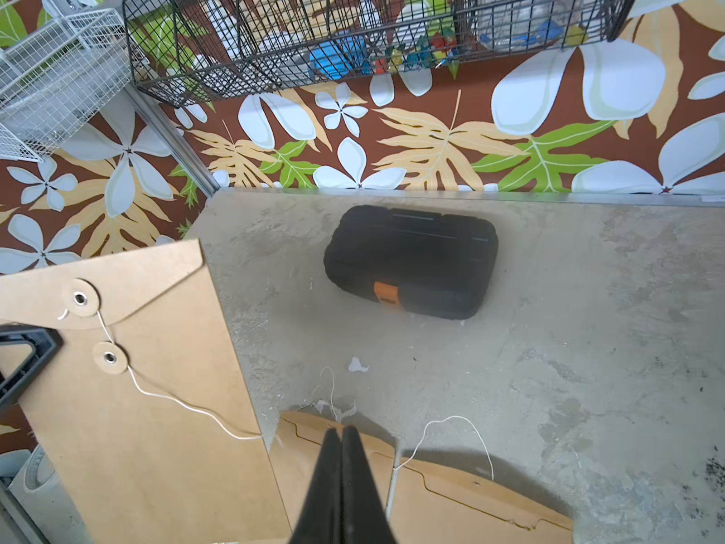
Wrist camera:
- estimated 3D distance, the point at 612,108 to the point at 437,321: 35 centimetres
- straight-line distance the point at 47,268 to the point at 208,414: 13 centimetres
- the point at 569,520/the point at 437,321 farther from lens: the point at 437,321
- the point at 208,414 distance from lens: 20 centimetres
